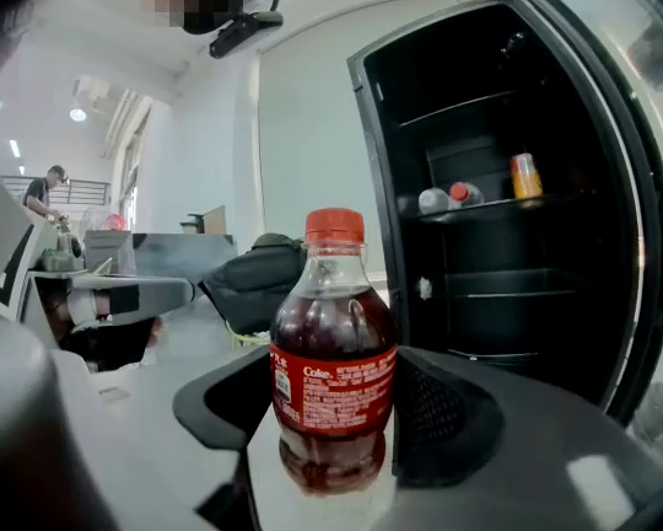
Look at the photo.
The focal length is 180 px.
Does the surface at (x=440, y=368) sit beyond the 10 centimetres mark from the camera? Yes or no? no
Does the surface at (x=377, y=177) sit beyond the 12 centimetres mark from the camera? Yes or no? yes
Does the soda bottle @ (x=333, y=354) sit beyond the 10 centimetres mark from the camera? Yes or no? no
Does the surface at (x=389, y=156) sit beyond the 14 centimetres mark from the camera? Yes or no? yes
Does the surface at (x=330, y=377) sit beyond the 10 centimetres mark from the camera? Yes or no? no
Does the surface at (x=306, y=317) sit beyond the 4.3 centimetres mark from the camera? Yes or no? yes
